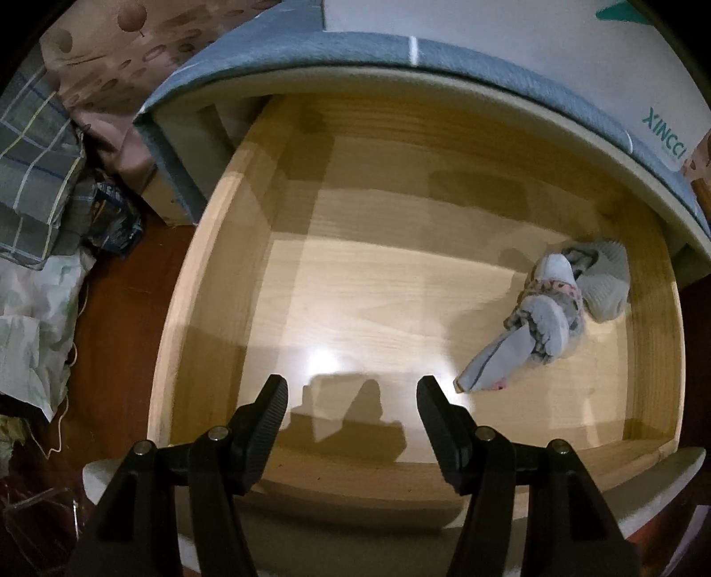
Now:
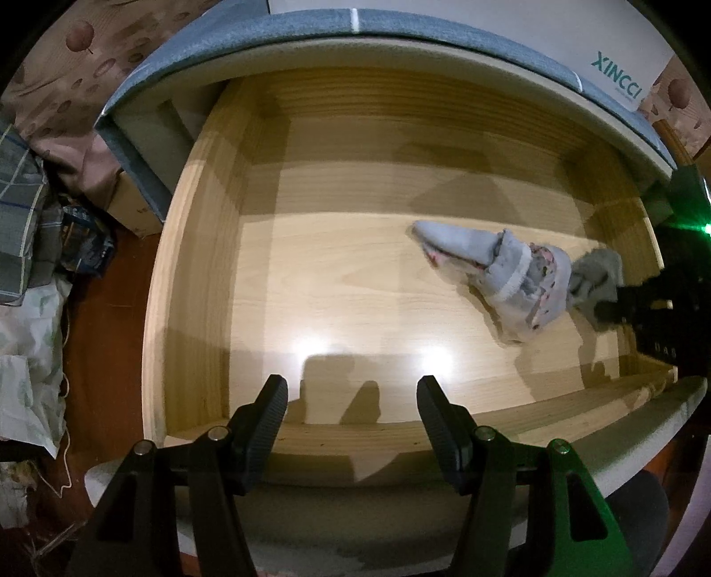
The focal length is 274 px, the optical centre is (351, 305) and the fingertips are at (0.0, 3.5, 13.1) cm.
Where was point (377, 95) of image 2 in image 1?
[425, 125]
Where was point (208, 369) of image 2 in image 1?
[219, 380]
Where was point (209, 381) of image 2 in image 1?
[218, 392]
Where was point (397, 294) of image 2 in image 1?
[416, 336]
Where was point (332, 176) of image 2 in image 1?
[368, 205]
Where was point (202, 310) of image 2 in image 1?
[222, 319]
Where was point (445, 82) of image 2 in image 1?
[494, 122]
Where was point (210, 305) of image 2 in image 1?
[231, 318]
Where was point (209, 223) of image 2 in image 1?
[240, 237]
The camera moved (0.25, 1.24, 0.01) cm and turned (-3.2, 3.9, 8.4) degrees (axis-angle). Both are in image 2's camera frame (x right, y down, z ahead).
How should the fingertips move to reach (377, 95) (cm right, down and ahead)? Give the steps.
Match in image 1: (425, 125)
Lens distortion: too large to triangulate
Estimated depth: about 20.4 cm
Right of the camera: about 2.5 cm
Down from the camera: about -20.1 cm
From the fingertips = (right, down, depth) - fingertips = (2.5, -20.1, 20.4) - (0.0, 3.5, 13.1) = (2.5, -23.6, 7.3) cm
Would closing now pinch that exact spot? no
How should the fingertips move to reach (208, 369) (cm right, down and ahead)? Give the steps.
Match in image 1: (219, 380)
Lens distortion: too large to triangulate
Estimated depth: about 15.0 cm
Right of the camera: about -8.8 cm
Down from the camera: about 4.0 cm
From the fingertips = (right, down, depth) - fingertips = (-8.8, 4.0, 15.0) - (0.0, 3.5, 13.1) = (-8.8, 0.5, 1.9) cm
Would closing now pinch that exact spot? no
